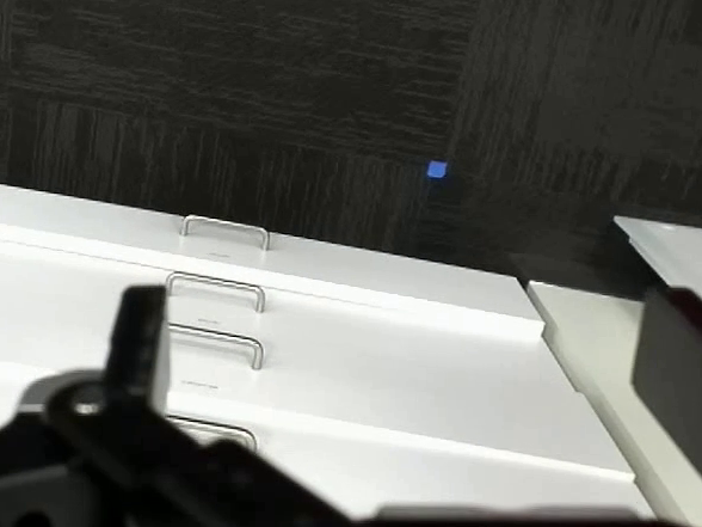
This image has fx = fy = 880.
<question>Of the two, the point at (422,367) and the point at (0,371), which is closest to the camera?</question>
<answer>point at (0,371)</answer>
<question>Where along the depth axis is the point at (41,513), counting from the camera? (in inches)</question>
<answer>4.3</answer>
<question>Along the viewing direction, how far away is the point at (207,343)? (in inches)</question>
<answer>33.4</answer>
<question>At what distance from the camera does the point at (638,203) appear? (in inches)</question>
<answer>51.2</answer>
